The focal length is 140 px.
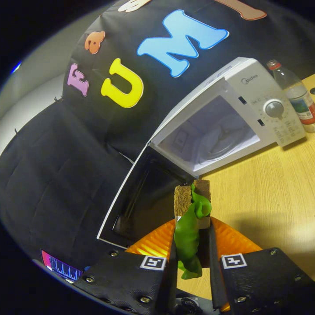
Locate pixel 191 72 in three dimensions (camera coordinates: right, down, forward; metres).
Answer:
(0.116, -0.420, 0.500)

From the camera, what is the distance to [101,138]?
118.3 centimetres

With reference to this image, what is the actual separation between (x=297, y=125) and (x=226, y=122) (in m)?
0.328

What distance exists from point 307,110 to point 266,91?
11.7 centimetres

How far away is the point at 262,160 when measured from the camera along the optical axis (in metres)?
0.289

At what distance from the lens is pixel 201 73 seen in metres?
0.481

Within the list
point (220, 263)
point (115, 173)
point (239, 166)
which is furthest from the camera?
point (115, 173)

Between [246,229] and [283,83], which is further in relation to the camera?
[246,229]

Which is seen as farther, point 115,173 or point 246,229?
point 115,173

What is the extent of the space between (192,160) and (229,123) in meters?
0.218

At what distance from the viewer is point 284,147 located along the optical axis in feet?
0.800

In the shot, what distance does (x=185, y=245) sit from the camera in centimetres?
8.9

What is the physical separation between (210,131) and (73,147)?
1047 mm

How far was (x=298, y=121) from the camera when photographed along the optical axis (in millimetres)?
175

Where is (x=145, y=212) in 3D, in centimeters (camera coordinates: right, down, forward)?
(-3.5, 14.9, 32.3)

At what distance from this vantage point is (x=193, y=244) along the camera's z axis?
0.089m

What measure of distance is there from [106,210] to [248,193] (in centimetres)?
100.8

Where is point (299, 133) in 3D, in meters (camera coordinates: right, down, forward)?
(0.298, -0.067, 0.191)

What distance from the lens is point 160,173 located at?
1.367ft

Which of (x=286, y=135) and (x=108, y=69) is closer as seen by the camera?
(x=286, y=135)

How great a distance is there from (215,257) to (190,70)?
2.182 ft

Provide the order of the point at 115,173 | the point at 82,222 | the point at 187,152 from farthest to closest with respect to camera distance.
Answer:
the point at 115,173 > the point at 82,222 > the point at 187,152

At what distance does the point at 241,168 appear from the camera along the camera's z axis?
342 mm
